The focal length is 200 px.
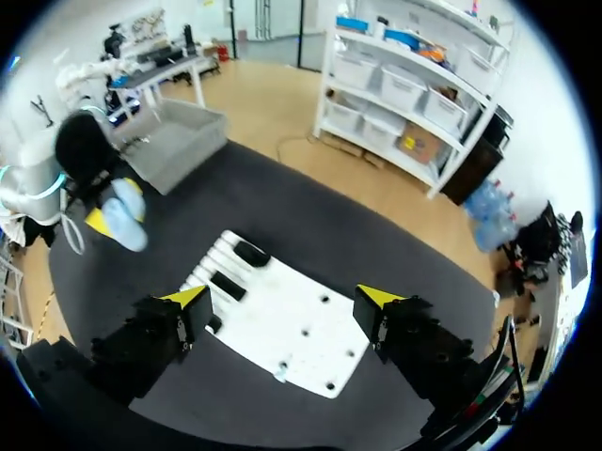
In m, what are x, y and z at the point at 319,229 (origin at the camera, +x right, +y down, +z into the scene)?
(0.053, 0.018, 0.351)

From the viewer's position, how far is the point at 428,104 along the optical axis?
899mm

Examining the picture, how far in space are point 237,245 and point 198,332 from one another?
0.216 m

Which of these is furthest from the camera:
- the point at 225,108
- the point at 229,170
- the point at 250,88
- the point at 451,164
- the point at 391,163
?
the point at 250,88

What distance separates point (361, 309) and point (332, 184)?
1.358 metres

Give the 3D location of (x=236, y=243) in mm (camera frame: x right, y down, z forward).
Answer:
(-80, 37, 295)

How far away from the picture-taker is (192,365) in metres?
0.220

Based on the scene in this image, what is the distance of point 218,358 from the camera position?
0.232m

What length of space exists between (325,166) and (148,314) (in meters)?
1.527

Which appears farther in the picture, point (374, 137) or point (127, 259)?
point (374, 137)

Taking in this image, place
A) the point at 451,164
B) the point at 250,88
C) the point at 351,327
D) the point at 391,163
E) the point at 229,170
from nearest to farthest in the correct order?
the point at 351,327, the point at 229,170, the point at 451,164, the point at 391,163, the point at 250,88

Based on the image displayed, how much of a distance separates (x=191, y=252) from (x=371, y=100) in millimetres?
1367

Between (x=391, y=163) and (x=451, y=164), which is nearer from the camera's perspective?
(x=451, y=164)

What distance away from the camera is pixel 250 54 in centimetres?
293.5

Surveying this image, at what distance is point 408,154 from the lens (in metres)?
1.364

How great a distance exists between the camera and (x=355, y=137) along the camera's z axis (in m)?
1.433

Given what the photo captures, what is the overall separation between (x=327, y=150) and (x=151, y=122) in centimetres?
136.1

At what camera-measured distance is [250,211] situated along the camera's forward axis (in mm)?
365

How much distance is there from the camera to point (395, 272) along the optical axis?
31.2 cm

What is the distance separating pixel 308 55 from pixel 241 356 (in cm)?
379.6

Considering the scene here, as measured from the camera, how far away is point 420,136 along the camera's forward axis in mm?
1174

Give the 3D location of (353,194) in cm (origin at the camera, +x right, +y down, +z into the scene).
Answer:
(45.1, -18.0, 135.1)

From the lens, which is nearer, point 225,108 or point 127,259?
point 127,259
